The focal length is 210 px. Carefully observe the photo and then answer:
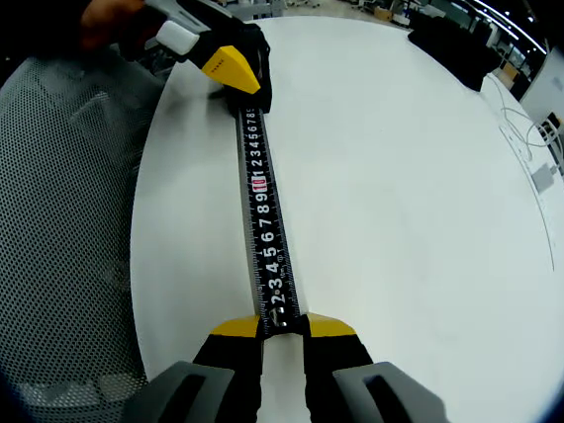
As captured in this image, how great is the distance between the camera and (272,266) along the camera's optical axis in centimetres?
12.6

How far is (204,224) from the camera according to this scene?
0.152 metres

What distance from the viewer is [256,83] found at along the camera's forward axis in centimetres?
14.6

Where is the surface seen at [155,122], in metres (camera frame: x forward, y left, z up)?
(0.205, 0.152, 0.110)

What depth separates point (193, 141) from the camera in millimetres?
186

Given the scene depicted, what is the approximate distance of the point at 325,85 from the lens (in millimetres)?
219

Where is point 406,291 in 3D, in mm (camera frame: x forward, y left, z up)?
(129, -93, -58)

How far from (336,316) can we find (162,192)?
0.172m

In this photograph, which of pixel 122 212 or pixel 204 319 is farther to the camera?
pixel 122 212

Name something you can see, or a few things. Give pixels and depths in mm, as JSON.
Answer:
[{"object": "blade", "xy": [263, 221], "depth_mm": 136}]

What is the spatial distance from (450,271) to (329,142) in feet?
0.521

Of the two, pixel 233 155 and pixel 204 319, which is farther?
pixel 233 155

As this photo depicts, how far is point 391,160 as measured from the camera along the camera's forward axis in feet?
0.569

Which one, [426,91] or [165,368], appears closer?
[165,368]

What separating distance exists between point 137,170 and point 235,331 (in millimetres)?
208

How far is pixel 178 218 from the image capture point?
154mm

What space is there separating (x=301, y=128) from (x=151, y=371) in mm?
250

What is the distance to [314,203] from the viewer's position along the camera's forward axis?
0.157 meters
